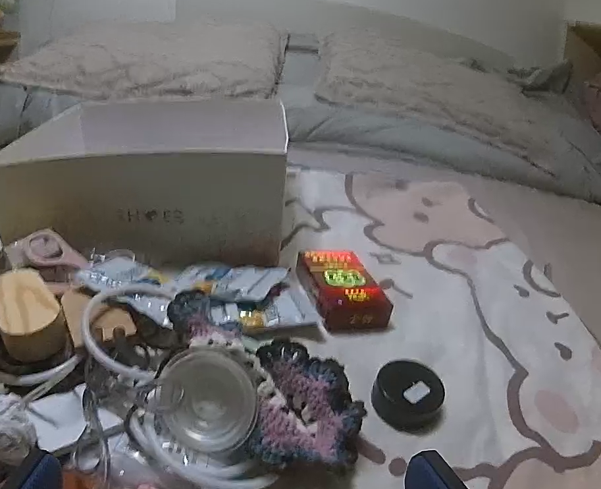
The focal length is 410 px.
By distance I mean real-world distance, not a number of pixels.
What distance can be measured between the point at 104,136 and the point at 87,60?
0.45m

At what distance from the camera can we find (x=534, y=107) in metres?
1.07

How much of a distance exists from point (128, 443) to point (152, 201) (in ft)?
0.75

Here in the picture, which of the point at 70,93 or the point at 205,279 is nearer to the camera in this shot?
the point at 205,279

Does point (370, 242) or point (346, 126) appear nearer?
point (370, 242)

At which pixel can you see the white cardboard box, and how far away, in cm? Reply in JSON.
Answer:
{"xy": [137, 209], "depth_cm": 35.0}

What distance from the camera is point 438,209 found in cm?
59.8

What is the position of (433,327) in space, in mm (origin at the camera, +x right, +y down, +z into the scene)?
(115, 66, 330)

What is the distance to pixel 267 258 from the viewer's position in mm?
386

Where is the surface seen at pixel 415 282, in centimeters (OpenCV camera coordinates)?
(11.6, 3.4, 39.9)

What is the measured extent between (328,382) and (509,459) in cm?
13.2

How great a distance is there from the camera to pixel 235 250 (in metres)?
0.38

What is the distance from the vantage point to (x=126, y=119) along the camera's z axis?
550 mm

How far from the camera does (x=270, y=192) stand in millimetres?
353

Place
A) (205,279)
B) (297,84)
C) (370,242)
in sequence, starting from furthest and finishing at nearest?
(297,84) > (370,242) > (205,279)

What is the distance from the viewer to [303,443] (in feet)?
0.61

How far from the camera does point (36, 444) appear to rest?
0.15 m

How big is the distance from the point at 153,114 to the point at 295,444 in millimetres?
516
